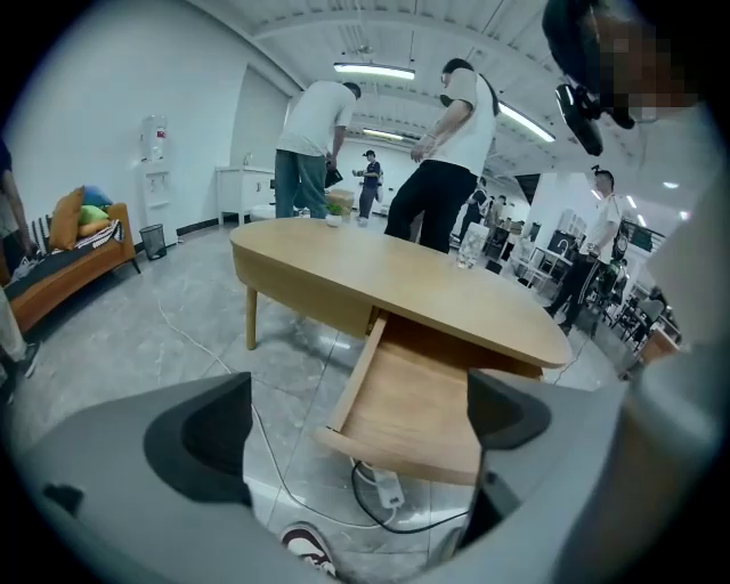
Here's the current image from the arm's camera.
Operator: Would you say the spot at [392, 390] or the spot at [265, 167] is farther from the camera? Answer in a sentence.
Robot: Ranking the spot at [392, 390] and the spot at [265, 167] by depth, the farther comes out as the spot at [265, 167].
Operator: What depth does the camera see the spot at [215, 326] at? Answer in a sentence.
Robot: From the lens, the spot at [215, 326] is about 62.8 centimetres away.
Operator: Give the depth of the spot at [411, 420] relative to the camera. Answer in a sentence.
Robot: The distance between the lens and the spot at [411, 420] is 21.7 centimetres.
